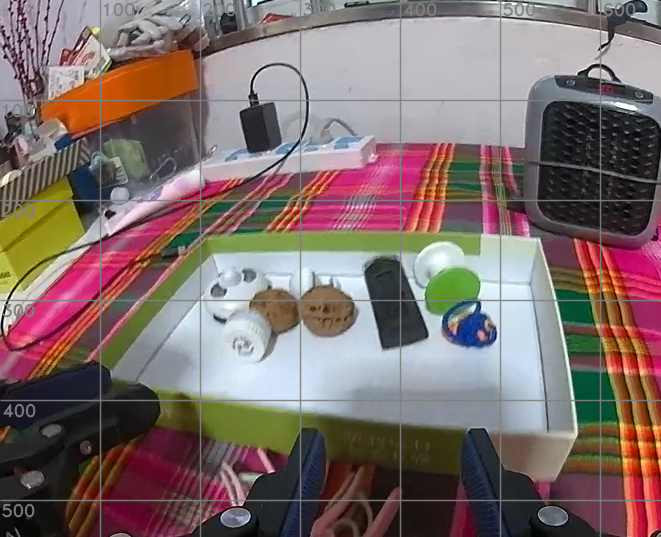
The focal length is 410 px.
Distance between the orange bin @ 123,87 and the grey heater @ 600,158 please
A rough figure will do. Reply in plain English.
roughly 60 cm
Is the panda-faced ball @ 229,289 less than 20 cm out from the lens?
no
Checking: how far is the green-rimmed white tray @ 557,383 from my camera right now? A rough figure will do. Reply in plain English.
Depth: 15 cm.
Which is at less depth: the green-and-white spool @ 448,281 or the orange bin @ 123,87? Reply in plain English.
Pretty sure it's the green-and-white spool.
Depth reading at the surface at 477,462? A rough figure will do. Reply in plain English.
It's about 9 cm away.
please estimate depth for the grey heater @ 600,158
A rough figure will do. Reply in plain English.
24 cm from the camera.
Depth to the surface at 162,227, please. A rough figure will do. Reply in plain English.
About 45 cm.
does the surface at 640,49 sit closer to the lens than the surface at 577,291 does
no
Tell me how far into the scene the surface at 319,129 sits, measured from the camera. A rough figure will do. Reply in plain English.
53 cm.
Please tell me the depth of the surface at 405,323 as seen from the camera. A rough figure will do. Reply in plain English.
Somewhere near 21 cm.
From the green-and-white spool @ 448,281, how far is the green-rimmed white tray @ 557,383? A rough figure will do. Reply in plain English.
Roughly 9 cm in a straight line.
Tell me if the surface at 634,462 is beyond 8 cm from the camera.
yes
